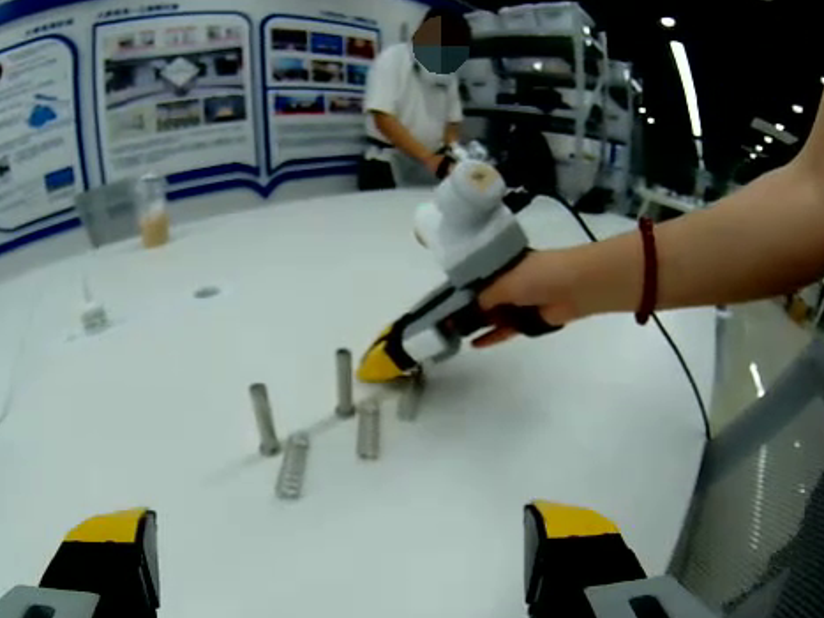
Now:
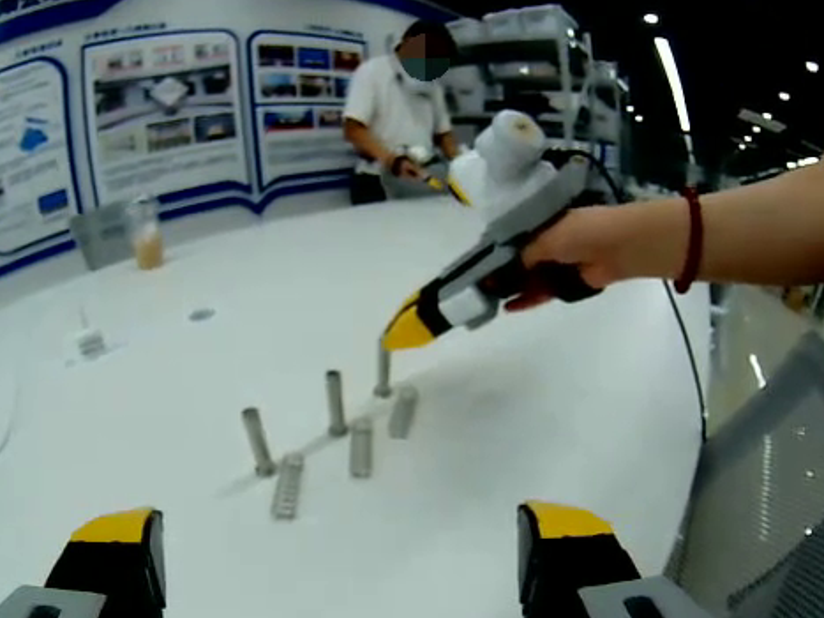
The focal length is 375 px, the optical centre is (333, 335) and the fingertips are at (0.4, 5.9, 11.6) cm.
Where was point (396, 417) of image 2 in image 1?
[404, 400]
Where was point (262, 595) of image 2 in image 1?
[263, 578]
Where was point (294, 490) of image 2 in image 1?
[299, 469]
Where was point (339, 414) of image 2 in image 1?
[347, 394]
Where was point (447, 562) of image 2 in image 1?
[453, 550]
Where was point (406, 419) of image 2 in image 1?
[415, 403]
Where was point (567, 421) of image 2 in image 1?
[571, 416]
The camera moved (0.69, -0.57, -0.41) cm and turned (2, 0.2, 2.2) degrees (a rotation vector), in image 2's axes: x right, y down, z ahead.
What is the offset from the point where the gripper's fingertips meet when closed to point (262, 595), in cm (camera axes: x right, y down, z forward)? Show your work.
Same point in image 1: (263, 578)
Lens distortion: too large to triangulate
Depth ≈ 17.7 cm
Right of the camera ≈ -4.2 cm
Down from the camera ≈ 15.1 cm
From the fingertips = (right, down, depth) − fingertips = (-4.2, 15.1, 17.7) − (0.4, 5.9, 11.6) = (-4.6, 9.2, 6.1) cm
Between the fingers? no
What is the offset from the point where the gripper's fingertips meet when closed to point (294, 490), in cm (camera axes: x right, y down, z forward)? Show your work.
Same point in image 1: (299, 469)
Lens distortion: small
Without the rotation = (299, 469) rotated by (-2, -0.2, -2.2) degrees = (303, 485)
Parallax in x = 303 − 294 = 9 px, too small to triangulate
Depth ≈ 24.8 cm
Right of the camera ≈ -2.8 cm
Down from the camera ≈ 10.9 cm
From the fingertips = (right, down, depth) − fingertips = (-2.8, 10.9, 24.8) − (0.4, 5.9, 11.6) = (-3.2, 5.0, 13.2) cm
Between the fingers? no
